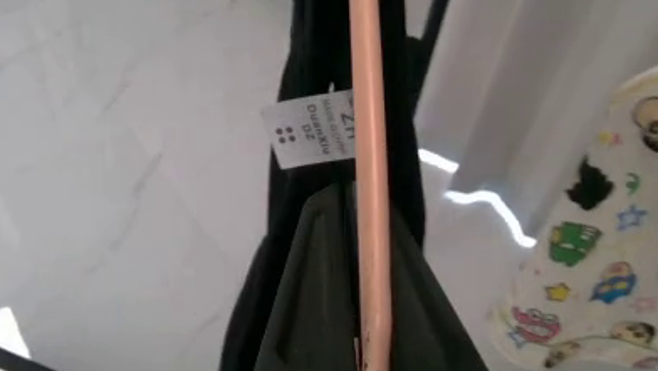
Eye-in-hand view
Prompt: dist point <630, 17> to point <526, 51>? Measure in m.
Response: 0.24 metres

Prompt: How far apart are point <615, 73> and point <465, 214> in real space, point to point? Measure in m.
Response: 0.50 metres

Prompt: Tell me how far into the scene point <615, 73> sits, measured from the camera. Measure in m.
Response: 1.13 metres

